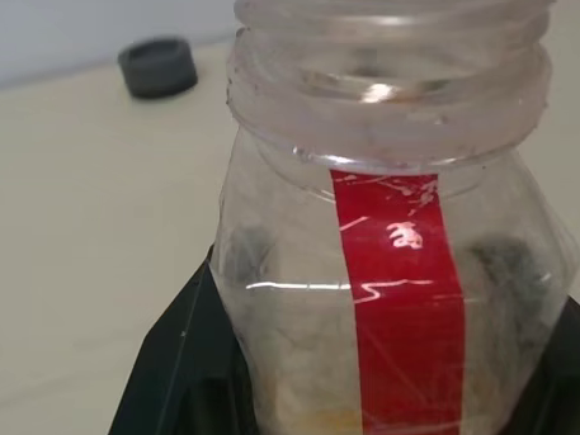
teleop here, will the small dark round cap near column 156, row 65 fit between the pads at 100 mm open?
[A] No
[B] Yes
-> B
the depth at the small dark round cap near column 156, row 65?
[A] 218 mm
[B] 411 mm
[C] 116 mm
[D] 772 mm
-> B
